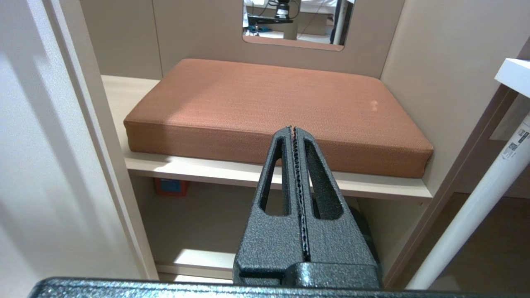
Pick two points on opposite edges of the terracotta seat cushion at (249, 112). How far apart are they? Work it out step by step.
Physical size ≈ 67.3 cm
Opposite edges: (138, 102), (418, 129)
Apparent size = √((418 − 138)² + (129 − 102)²) = 281 px
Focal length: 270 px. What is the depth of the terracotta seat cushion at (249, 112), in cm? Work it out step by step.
Distance from the camera = focal length × physical size / apparent size = 270 × 67.3 / 281 = 64.7 cm
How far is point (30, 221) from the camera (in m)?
0.52
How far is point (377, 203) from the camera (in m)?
0.88
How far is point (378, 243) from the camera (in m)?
0.84
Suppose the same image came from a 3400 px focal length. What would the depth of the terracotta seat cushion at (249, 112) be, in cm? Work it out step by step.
Distance from the camera = focal length × physical size / apparent size = 3400 × 67.3 / 281 = 814.3 cm
